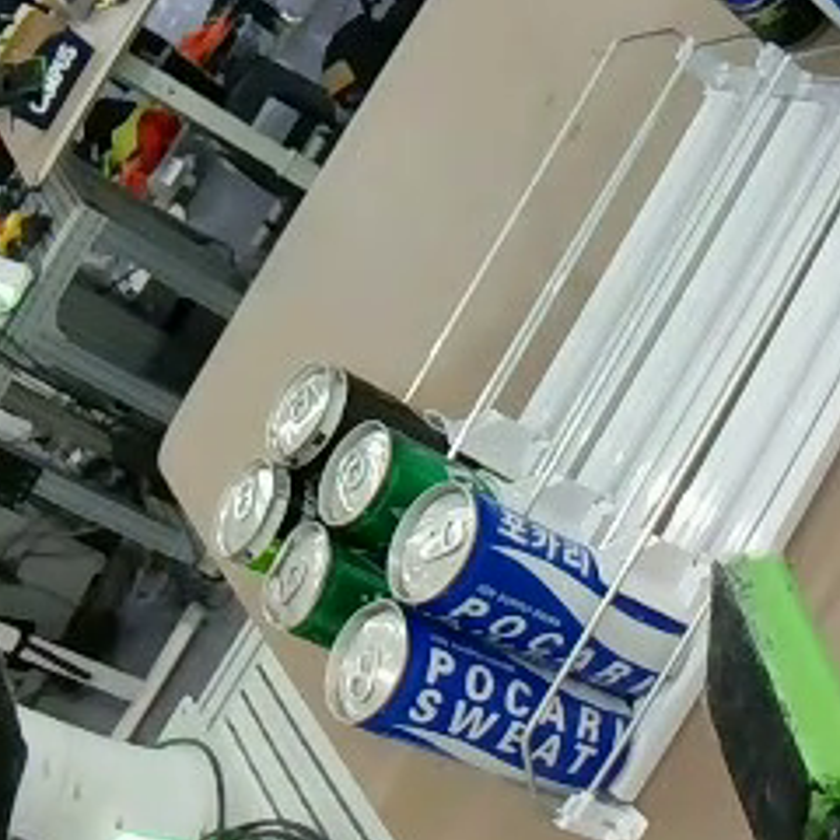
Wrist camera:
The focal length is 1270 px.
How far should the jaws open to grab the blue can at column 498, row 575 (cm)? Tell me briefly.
It's about 5.1 centimetres across.
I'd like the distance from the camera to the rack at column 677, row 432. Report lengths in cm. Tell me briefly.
62.0 centimetres from the camera.
